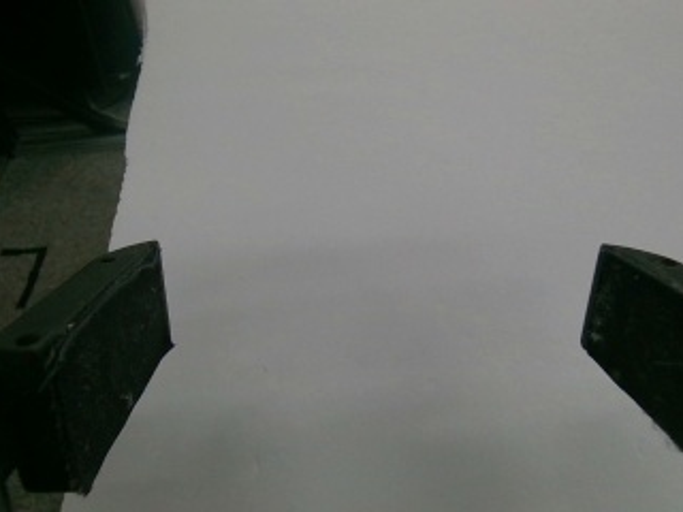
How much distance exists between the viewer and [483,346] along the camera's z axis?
0.583 feet

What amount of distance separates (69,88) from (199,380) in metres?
1.44

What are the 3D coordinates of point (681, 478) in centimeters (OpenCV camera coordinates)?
(11.0, 7.2, 15.1)

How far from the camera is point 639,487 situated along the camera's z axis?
0.15m

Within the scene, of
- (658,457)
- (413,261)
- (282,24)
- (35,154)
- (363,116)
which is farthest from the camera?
(35,154)

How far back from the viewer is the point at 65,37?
3.927ft

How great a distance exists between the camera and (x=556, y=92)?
27.1cm

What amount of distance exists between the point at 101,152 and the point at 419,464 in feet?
5.08

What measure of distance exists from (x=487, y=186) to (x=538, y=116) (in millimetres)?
66

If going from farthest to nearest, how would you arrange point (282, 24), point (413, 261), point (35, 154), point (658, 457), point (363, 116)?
point (35, 154) > point (282, 24) > point (363, 116) > point (413, 261) > point (658, 457)

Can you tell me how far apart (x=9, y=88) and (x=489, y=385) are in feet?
5.01

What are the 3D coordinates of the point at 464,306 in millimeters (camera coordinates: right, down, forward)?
(49, 20, 188)

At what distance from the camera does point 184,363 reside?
0.17 meters

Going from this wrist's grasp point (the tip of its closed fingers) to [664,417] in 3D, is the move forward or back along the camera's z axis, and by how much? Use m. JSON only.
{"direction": "back", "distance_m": 0.030}

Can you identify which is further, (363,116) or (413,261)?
(363,116)

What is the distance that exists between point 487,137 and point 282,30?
16.2 cm

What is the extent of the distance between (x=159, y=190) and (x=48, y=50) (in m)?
1.31

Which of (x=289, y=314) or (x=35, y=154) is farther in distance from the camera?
(x=35, y=154)

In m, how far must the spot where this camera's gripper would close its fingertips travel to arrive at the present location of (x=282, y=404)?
0.07

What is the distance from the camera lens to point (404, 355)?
0.18 metres

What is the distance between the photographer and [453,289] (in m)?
0.19

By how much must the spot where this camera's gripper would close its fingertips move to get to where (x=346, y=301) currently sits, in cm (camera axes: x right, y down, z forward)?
(-0.4, 1.1, 7.5)

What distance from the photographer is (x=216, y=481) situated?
0.15 metres

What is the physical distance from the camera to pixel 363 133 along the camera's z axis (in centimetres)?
24.8

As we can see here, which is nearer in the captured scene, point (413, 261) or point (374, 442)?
point (374, 442)

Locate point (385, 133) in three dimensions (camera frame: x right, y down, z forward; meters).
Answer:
(0.023, -0.065, 0.248)

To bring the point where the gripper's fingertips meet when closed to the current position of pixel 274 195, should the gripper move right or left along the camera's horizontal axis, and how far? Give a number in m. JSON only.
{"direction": "left", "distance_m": 0.039}
